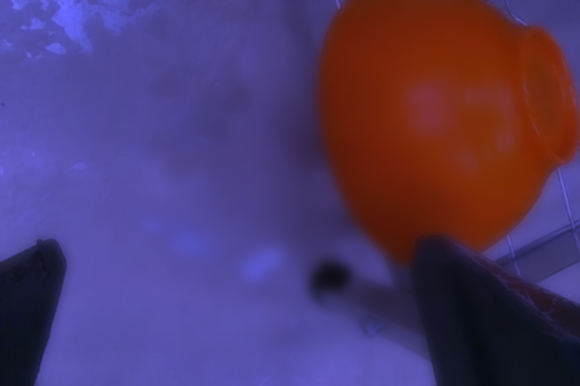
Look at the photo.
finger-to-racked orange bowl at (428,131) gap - 7 centimetres
